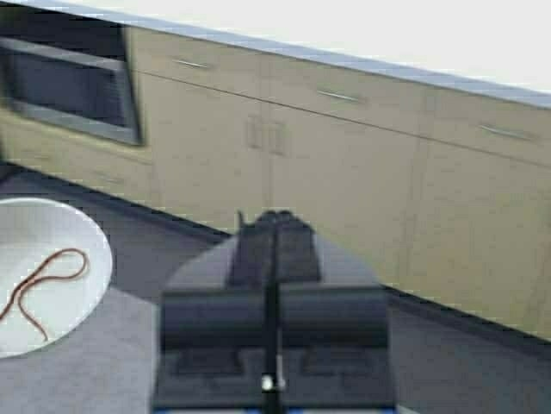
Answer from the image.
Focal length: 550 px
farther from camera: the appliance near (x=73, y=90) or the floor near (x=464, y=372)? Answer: The appliance is further.
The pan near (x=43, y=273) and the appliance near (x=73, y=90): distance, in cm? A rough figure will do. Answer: They're about 146 cm apart.
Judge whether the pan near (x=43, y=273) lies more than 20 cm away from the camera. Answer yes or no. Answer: yes
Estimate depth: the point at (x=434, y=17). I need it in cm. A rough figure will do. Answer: The camera is 131 cm from the point at (x=434, y=17).
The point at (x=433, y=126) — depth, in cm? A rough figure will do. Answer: 133 cm or so.
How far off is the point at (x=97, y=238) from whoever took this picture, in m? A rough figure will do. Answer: Estimated at 0.52 m.
